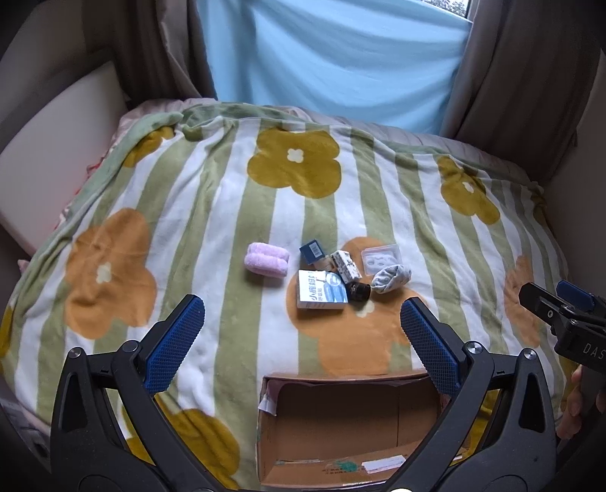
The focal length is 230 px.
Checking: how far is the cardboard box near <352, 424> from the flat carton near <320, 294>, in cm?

Roughly 24.0 cm in a straight line.

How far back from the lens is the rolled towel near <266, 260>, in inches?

The rolled towel near <266, 260> sits about 16.0 in away.

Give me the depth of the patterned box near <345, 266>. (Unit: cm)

It's 41.0 cm away.

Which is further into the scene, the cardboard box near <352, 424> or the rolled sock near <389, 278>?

I'd go with the rolled sock.

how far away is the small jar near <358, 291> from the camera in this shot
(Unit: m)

Close to 0.397 m.

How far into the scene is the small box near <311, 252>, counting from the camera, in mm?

Close to 434 mm.

